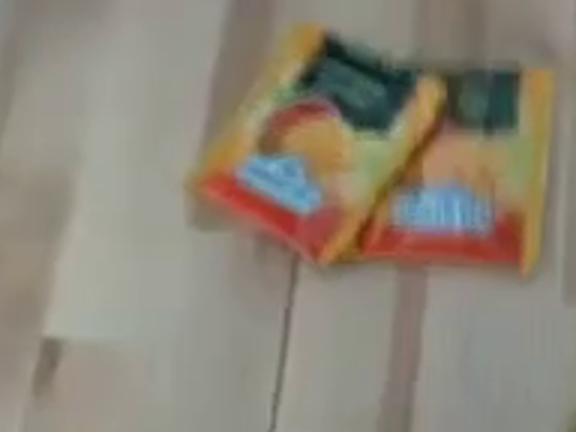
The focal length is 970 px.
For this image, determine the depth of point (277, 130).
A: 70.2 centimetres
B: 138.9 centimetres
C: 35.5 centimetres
C
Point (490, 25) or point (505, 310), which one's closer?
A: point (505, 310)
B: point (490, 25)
A
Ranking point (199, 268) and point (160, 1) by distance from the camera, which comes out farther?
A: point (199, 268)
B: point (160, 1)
B
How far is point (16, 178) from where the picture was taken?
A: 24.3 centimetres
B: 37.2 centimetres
B
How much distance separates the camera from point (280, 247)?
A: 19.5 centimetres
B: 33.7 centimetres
B
